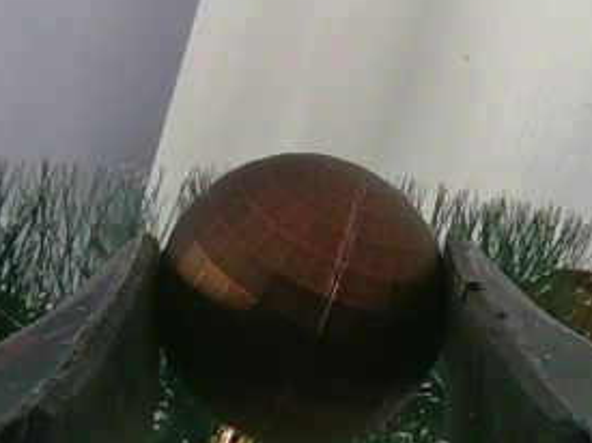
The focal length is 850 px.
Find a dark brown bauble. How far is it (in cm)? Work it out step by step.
Pixel: (300, 282)
Opposite edges: (199, 196), (404, 402)
Size in pixels = √((404 - 199)² + (402 - 196)²) = 291 px
True size ≈ 4.5 cm
Distance = focal length · true size / size in pixels = 850 · 4.5 / 291 = 13.1 cm
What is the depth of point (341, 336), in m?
0.120
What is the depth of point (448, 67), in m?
0.443
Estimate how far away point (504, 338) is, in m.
0.099
